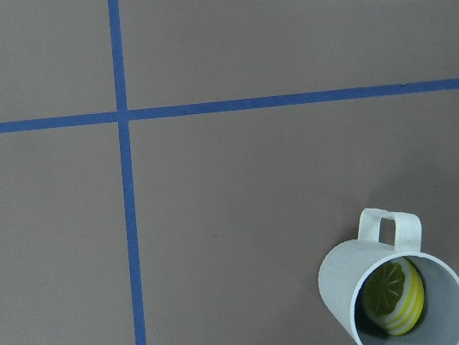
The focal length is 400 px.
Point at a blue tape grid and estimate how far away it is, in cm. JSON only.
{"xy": [122, 116], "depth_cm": 38.2}
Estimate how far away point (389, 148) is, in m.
0.37
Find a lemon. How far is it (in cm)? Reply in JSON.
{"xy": [393, 292], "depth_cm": 31.9}
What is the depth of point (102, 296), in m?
0.37
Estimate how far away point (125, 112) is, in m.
0.38
